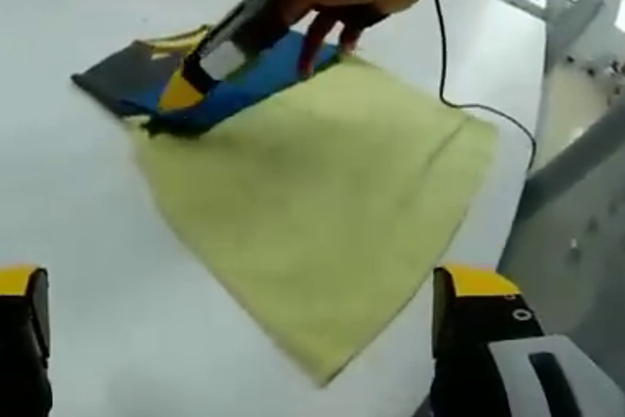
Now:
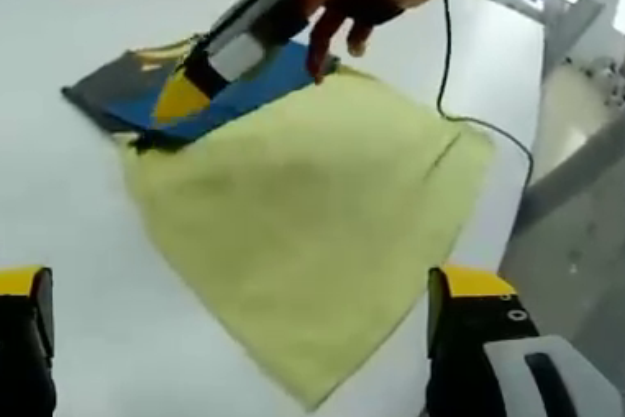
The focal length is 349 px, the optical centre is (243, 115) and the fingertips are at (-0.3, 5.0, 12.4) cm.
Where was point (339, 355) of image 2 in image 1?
[351, 330]
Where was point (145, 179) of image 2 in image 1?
[157, 162]
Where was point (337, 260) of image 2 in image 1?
[346, 240]
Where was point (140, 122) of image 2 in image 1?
[151, 107]
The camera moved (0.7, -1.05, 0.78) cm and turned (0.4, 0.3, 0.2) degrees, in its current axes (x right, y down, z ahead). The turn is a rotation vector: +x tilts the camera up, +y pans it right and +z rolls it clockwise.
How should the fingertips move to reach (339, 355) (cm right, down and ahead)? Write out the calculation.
Same point in image 1: (351, 330)
Lens distortion: too large to triangulate
Depth ≈ 15.9 cm
Right of the camera ≈ 5.5 cm
Down from the camera ≈ 13.6 cm
Offset = (right, down, depth) − fingertips = (5.5, 13.6, 15.9) − (-0.3, 5.0, 12.4) = (5.8, 8.6, 3.5) cm
If I closed now, would that point be between the fingertips? no
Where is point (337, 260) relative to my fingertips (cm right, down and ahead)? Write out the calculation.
Same point in image 1: (346, 240)
Lens distortion: too large to triangulate
Depth ≈ 21.7 cm
Right of the camera ≈ 6.4 cm
Down from the camera ≈ 9.8 cm
Offset = (right, down, depth) − fingertips = (6.4, 9.8, 21.7) − (-0.3, 5.0, 12.4) = (6.7, 4.8, 9.3) cm
If I closed now, would that point be between the fingertips? no
